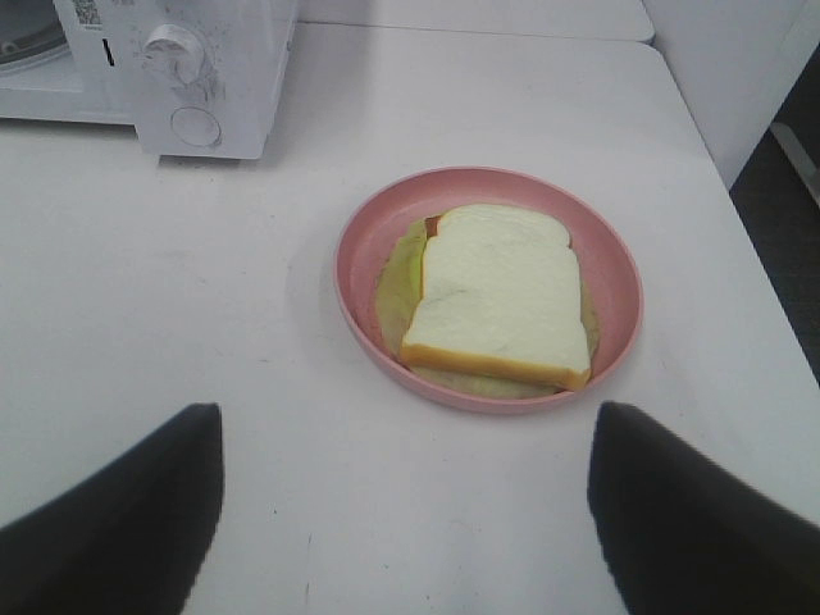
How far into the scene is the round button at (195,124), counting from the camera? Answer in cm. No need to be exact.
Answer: approx. 49cm
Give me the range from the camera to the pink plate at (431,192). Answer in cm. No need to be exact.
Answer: approx. 50cm
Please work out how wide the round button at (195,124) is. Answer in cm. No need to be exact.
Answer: approx. 4cm
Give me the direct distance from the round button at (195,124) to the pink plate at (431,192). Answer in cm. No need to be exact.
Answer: approx. 19cm
